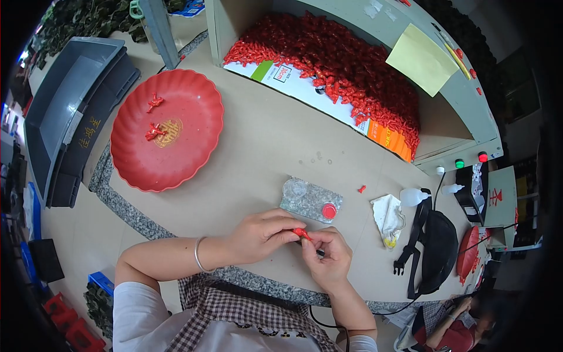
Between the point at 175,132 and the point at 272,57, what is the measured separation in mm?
280

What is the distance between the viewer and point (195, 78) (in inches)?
12.41

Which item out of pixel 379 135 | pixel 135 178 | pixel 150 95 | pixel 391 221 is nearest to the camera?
pixel 135 178

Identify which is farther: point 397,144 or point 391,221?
point 397,144

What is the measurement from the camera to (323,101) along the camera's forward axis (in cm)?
37.9

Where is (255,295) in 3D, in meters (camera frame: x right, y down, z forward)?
(-0.042, 0.275, 0.318)

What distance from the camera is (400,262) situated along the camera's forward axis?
0.333m

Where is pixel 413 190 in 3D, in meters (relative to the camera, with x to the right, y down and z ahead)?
(0.344, 0.058, 0.352)

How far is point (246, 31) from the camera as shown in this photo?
373 mm

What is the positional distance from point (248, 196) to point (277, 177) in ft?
0.213

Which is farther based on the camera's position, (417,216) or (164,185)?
(417,216)

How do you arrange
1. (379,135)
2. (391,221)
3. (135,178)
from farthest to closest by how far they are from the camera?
(379,135), (391,221), (135,178)

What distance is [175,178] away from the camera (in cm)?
30.3

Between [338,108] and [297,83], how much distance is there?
10.9 cm

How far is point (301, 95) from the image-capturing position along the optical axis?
1.223 feet

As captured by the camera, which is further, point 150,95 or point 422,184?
point 422,184

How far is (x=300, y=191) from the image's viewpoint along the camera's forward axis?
0.324 metres

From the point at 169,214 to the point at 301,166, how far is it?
0.275 meters

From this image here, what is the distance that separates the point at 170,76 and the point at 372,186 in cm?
51.7

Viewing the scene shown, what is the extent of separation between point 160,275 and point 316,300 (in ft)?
1.009

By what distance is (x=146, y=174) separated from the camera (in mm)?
294

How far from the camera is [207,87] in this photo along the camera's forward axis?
0.319 meters

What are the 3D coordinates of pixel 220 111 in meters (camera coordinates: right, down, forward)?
(-0.098, -0.099, 0.301)
